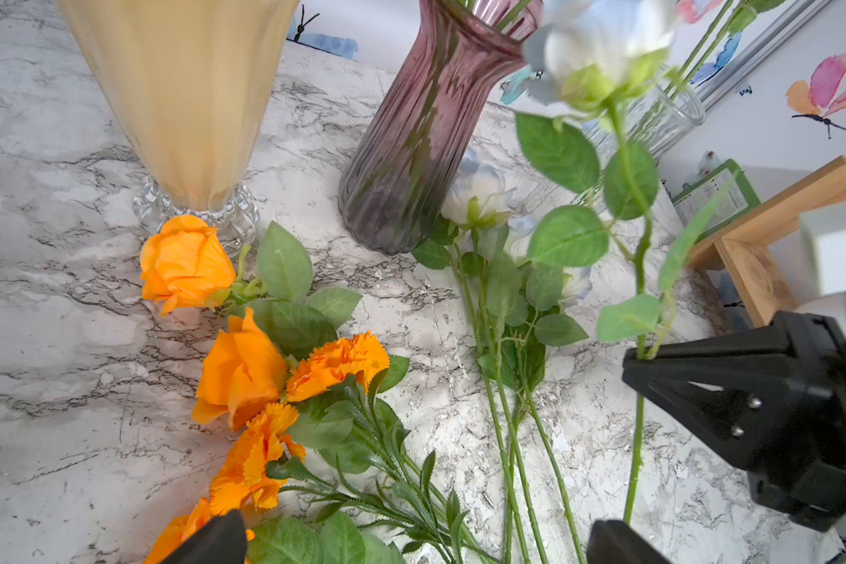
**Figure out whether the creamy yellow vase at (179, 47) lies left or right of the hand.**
left

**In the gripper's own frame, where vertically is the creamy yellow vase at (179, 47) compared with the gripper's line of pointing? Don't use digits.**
up twelve centimetres

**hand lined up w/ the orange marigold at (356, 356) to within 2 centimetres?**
no

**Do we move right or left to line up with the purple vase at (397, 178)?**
left

